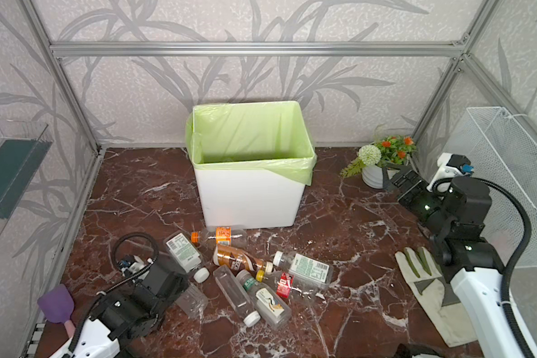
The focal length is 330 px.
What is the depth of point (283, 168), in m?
0.779
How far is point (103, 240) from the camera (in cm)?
99.1
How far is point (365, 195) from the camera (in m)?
1.106
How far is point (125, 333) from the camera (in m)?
0.544
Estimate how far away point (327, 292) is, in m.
0.892
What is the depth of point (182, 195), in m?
1.103
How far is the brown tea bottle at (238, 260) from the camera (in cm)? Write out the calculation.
Opposite edges: (214, 251), (261, 268)
True size: about 13.5 cm
Size in the image = sqrt((261 - 214)^2 + (268 - 251)^2) = 50 px
Depth = focal length * true size / size in the image = 330 * 13.5 / 50 = 89.1 cm
